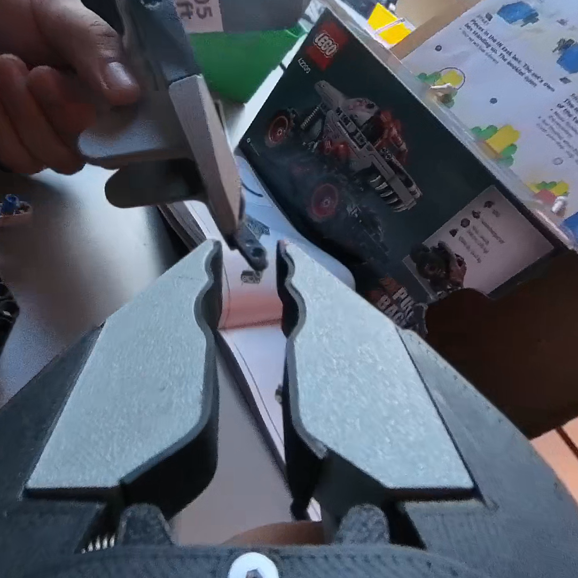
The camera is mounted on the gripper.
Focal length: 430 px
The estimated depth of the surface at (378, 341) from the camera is 9.4 centimeters.
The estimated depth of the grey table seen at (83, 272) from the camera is 22.0 centimeters.
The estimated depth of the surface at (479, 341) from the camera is 33.2 centimeters.
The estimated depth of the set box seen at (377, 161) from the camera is 33.7 centimeters.
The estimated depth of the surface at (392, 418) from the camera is 7.7 centimeters.
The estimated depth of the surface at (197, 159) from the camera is 16.6 centimeters.
